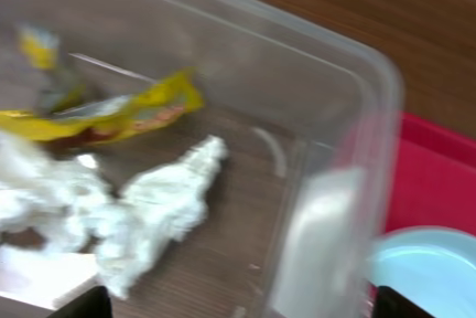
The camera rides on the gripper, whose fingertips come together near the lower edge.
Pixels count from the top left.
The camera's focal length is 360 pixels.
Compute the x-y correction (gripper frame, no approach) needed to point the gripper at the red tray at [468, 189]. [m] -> Right 0.171 m and down 0.055 m
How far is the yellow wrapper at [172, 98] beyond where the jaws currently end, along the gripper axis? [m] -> 0.142 m
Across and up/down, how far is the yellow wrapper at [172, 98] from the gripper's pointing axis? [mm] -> Left 43 mm and up 20 mm
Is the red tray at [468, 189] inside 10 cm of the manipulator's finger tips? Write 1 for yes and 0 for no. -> 0
